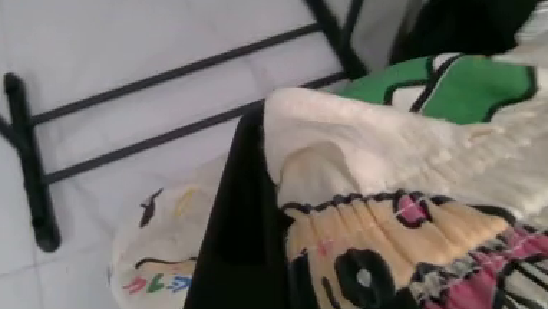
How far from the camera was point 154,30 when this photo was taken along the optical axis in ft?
3.53

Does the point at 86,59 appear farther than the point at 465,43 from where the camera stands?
Yes

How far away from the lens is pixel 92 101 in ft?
3.21

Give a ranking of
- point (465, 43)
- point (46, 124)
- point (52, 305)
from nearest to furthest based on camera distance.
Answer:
point (465, 43) < point (52, 305) < point (46, 124)

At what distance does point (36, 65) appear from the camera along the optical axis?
39.90 inches

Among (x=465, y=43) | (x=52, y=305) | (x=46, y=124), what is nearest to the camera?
(x=465, y=43)

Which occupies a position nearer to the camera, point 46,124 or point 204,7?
point 46,124

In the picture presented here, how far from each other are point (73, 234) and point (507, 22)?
788 mm

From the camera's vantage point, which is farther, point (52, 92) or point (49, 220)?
point (52, 92)

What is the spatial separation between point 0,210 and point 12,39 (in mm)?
425

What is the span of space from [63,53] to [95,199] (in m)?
0.37

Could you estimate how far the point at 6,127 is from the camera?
0.79 m

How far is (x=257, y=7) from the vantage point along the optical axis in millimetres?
1127

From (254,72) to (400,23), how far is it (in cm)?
38.4

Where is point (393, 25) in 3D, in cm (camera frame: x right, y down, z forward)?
(28.8, -31.3, 113.4)

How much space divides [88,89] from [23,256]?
1.228 feet

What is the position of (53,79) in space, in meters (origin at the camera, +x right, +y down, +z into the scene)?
(-0.496, -0.168, 1.001)

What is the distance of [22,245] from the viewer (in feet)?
2.78

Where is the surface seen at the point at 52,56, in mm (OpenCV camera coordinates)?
(-513, -226, 1025)

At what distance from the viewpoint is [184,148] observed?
0.95m

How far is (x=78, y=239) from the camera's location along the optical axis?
2.830 ft

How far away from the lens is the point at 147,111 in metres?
0.98

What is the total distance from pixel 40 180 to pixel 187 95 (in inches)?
13.66
